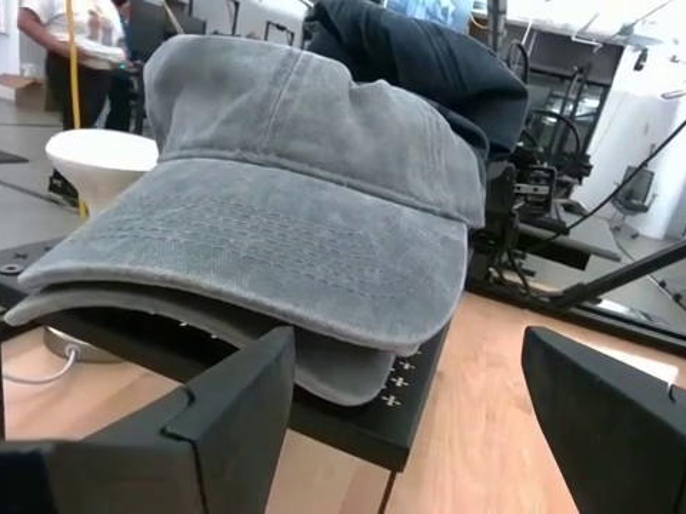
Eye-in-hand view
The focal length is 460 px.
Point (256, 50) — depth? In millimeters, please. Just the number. 200
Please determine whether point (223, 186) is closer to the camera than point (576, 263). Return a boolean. true
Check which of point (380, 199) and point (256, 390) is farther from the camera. point (380, 199)
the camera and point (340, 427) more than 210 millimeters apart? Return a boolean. false
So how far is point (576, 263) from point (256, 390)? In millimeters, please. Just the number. 1081
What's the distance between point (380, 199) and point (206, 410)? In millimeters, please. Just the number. 127
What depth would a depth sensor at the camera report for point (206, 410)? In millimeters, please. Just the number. 67
